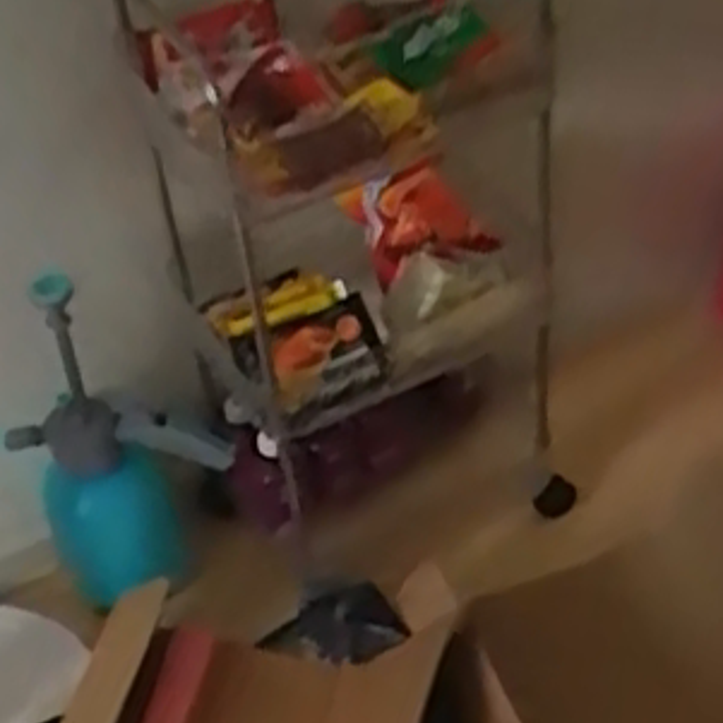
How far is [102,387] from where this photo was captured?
1.406m

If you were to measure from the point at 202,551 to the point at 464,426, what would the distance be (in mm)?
367

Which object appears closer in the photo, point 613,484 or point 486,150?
point 486,150

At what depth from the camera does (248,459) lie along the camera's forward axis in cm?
148.5

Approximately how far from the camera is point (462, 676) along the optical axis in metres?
1.376

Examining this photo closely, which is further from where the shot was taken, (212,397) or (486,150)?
(212,397)

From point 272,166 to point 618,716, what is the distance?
705 millimetres

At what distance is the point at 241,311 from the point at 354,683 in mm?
417

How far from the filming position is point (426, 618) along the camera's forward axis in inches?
56.17

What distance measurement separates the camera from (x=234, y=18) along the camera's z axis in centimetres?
125.5

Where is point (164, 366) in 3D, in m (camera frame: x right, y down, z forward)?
(-0.192, 0.006, 1.417)

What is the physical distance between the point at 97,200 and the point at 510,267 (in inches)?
15.73

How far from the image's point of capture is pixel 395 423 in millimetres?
1751

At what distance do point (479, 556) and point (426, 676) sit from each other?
0.272 metres

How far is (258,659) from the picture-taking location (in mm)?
1476

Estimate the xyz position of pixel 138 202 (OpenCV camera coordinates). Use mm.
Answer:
(-206, -145, 1357)

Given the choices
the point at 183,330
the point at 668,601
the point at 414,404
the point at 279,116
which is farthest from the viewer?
the point at 414,404

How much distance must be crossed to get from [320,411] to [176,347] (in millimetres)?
217

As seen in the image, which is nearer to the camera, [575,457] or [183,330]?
[183,330]

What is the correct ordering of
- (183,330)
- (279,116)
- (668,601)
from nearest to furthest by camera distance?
(279,116)
(183,330)
(668,601)

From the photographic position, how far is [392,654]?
4.701ft

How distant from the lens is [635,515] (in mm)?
1624

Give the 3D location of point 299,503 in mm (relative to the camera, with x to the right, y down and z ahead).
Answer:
(-65, 147, 1484)
